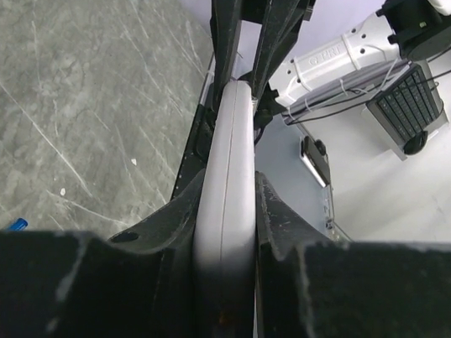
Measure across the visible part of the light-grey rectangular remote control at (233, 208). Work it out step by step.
Real span ≈ 1.5 cm
Opposite edges: (198, 208), (254, 208)
Apparent span = 254 - 198 = 56 px
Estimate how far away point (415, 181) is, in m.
1.141
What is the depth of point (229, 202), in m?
0.090
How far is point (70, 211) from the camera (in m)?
0.344
